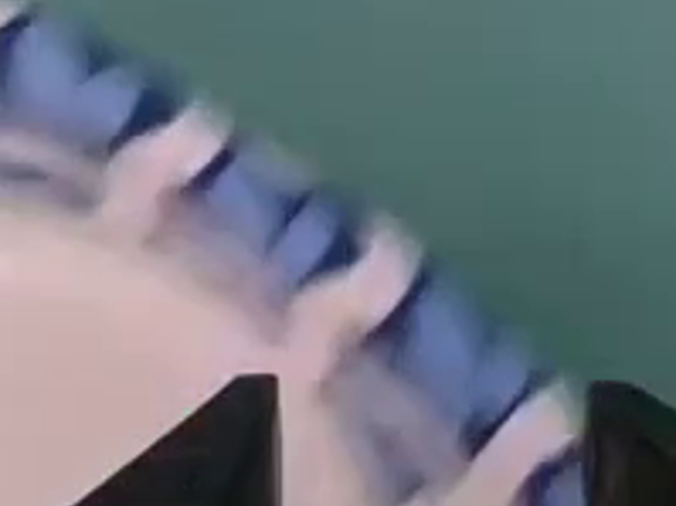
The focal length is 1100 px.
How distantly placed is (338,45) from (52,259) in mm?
53

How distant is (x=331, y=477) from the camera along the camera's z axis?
16.6 centimetres

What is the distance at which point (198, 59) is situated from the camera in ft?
0.542

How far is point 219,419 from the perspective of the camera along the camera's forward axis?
3.74 inches

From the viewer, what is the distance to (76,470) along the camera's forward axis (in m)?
0.168

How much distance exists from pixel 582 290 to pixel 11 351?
8.4 centimetres

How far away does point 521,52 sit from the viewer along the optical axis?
162 millimetres

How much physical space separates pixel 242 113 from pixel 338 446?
51 mm

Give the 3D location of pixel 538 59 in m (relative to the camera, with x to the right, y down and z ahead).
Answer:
(0.029, -0.028, 0.162)

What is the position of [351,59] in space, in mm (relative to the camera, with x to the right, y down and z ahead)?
(2, -29, 164)

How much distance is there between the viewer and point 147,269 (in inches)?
6.45

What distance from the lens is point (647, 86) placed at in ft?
0.531

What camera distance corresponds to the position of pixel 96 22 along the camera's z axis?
16.3 centimetres

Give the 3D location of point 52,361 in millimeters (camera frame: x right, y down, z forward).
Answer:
(-42, 16, 162)

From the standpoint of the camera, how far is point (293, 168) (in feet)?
0.481
